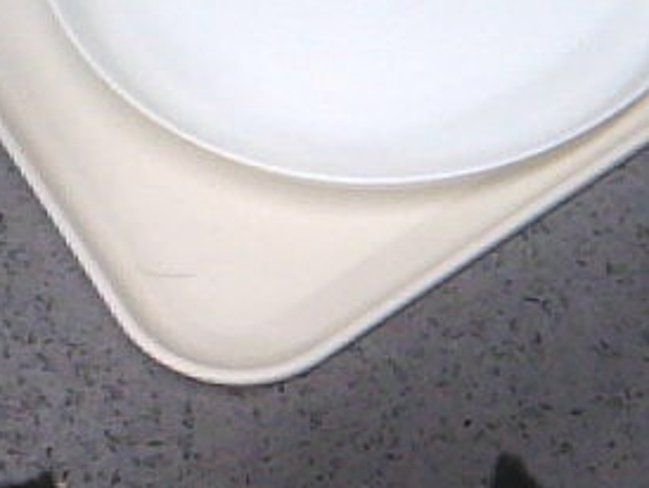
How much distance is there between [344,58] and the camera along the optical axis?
0.993 feet

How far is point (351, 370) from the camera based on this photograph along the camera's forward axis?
270 millimetres

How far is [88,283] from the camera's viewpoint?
0.283 metres

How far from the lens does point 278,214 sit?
0.287 m

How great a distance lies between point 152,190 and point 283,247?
3.7 centimetres

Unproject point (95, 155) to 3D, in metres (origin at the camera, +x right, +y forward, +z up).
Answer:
(-0.059, 0.297, 0.023)

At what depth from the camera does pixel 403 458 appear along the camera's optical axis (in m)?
0.260

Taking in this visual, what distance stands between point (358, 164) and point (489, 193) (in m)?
0.032

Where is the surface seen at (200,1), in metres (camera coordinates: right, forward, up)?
(-0.033, 0.313, 0.065)

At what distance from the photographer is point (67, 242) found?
28.7cm

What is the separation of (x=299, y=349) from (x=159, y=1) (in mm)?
106

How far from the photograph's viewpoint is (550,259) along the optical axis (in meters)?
0.279

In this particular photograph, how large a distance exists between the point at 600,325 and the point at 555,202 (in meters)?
0.031

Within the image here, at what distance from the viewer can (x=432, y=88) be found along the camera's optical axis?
0.297m

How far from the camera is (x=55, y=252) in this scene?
0.286 meters

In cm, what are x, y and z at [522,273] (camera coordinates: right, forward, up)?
(4.7, 27.8, -0.7)

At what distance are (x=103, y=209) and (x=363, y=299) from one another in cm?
7.0

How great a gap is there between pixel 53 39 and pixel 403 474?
0.490 feet
